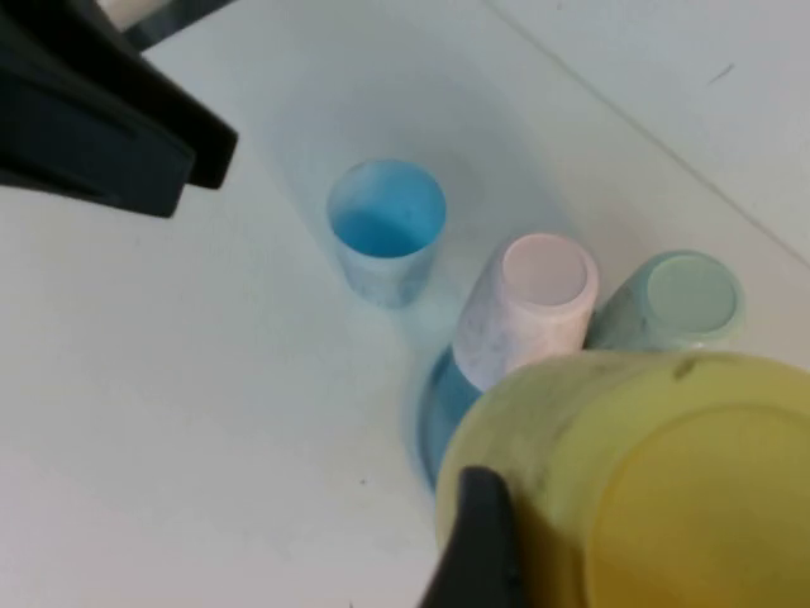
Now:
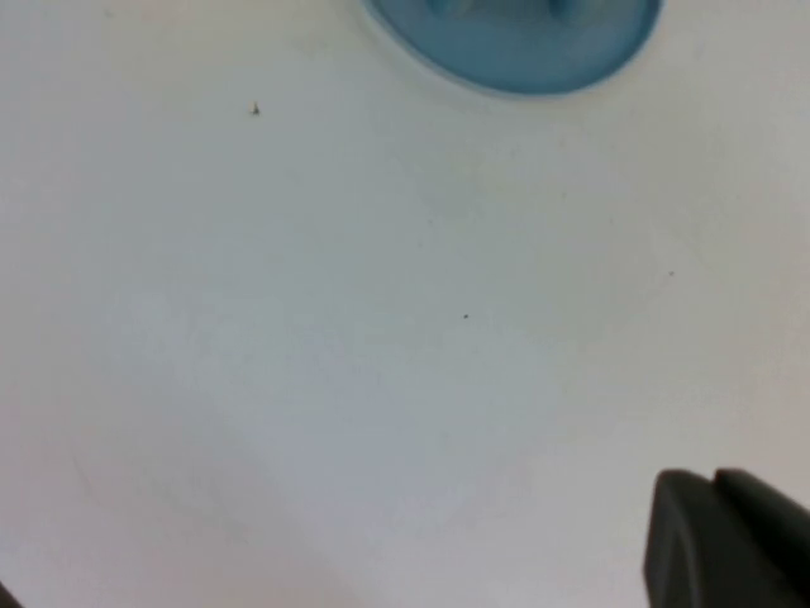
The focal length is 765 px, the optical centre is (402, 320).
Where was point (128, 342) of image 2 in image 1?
out of view
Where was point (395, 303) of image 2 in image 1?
out of view
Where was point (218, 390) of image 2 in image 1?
out of view
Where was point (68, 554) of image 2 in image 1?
out of view
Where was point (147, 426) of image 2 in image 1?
out of view
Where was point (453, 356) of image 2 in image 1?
out of view
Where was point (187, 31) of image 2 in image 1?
[306, 538]
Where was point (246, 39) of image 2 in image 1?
[349, 541]
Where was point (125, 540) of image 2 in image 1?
out of view
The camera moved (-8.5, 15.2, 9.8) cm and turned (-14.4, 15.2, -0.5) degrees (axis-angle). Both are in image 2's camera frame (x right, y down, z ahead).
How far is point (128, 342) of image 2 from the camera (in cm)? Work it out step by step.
In image 1: out of view, so can't triangulate
Estimated depth ≈ 33.3 cm
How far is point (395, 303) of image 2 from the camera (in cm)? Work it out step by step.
In image 1: out of view, so can't triangulate
Estimated depth ≈ 36.9 cm
